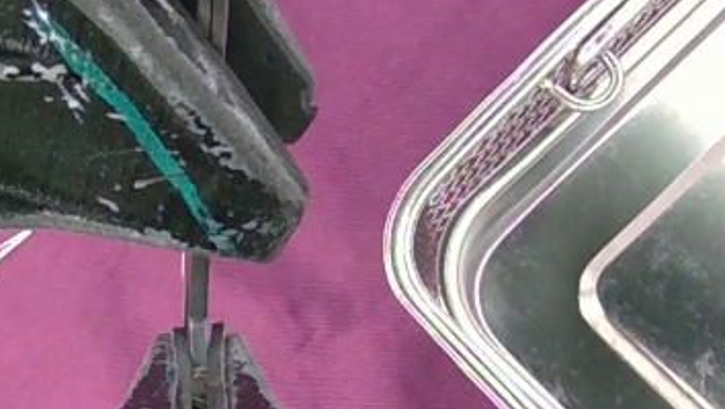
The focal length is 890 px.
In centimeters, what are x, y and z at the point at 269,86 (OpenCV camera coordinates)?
(-1.2, -1.5, 11.3)

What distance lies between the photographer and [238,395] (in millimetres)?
109

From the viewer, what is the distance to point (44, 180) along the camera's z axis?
0.097 metres

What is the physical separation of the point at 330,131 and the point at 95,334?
0.359ft

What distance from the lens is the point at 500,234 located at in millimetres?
285

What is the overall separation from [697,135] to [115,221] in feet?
0.736

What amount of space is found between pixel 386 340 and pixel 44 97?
0.212 m

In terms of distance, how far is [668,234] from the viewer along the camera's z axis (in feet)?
0.917

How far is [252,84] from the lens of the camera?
0.368ft

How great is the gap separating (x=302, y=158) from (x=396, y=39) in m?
0.052

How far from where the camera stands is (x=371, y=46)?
31.3 cm

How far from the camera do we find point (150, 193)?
0.099 meters

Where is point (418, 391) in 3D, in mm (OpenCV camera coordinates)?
(17, 59, 284)

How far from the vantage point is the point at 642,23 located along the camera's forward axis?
0.774ft

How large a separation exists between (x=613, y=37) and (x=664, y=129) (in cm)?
6.4

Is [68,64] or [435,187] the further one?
[435,187]

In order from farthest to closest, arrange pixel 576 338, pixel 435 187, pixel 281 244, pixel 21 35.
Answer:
pixel 576 338 → pixel 435 187 → pixel 281 244 → pixel 21 35

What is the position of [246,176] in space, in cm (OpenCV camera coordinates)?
(-1.3, -0.3, 9.9)

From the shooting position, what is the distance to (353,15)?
31.7 centimetres

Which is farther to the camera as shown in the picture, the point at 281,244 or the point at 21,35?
the point at 281,244

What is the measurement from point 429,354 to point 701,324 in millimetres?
78

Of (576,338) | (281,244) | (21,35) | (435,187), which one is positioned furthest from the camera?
(576,338)

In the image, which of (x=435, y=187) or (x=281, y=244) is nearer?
(x=281, y=244)
